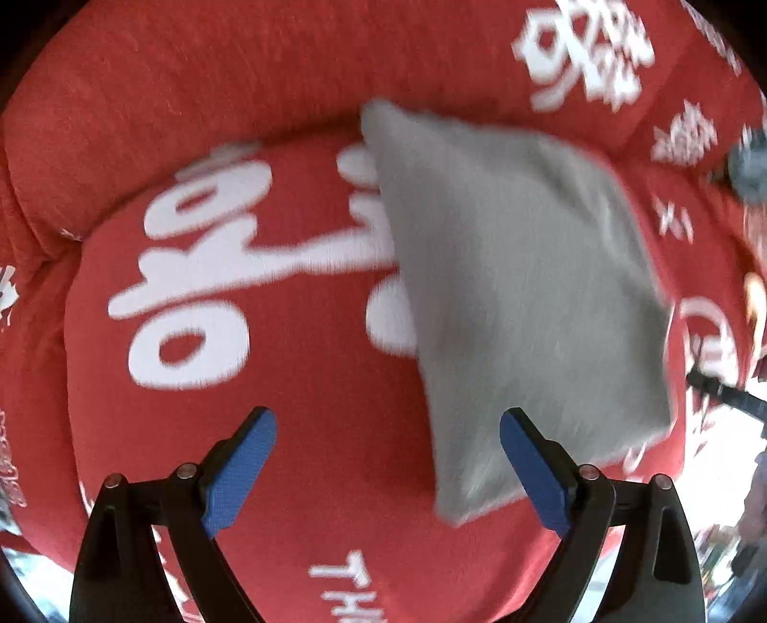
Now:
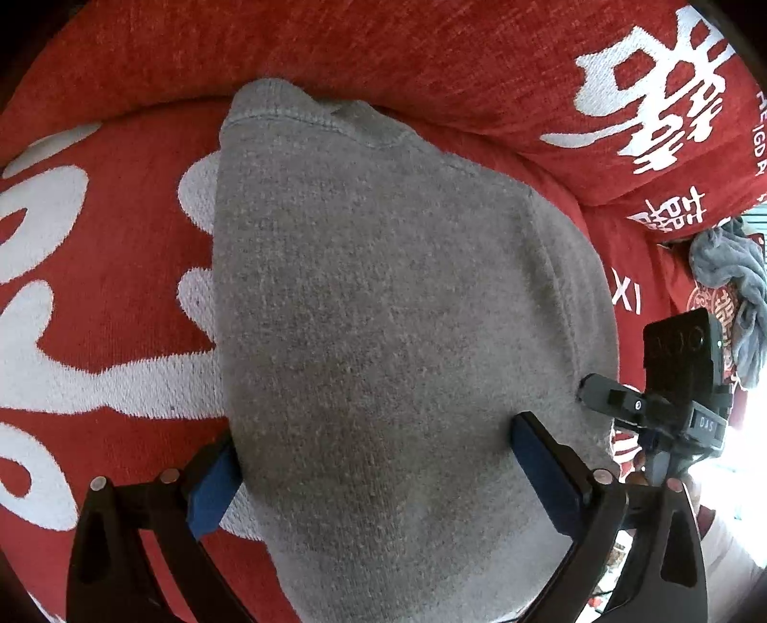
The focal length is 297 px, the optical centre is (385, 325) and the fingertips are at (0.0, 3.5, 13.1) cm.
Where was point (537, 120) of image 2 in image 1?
[520, 97]
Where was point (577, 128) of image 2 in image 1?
[545, 93]
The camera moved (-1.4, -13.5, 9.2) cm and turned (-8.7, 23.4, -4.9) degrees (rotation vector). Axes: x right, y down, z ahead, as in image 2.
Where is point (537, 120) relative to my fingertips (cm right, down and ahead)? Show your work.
In image 1: (520, 97)
Lens distortion: too large to triangulate
Estimated depth ~ 11.6 cm
Right of the camera ~ 8.2 cm
Down from the camera ~ -11.1 cm
From the fingertips = (right, down, depth) - fingertips = (8.2, -11.1, 11.6) - (0.0, 3.5, 13.1) = (8.2, -14.6, -1.5) cm
Would closing now pinch that exact spot? no
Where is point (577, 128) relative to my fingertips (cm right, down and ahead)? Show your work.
In image 1: (545, 93)
Lens distortion: too large to triangulate
Estimated depth ~ 11.4 cm
Right of the camera ~ 11.0 cm
Down from the camera ~ -11.2 cm
From the fingertips = (right, down, depth) - fingertips = (11.0, -11.2, 11.4) - (0.0, 3.5, 13.1) = (11.0, -14.7, -1.7) cm
Would closing now pinch that exact spot? no
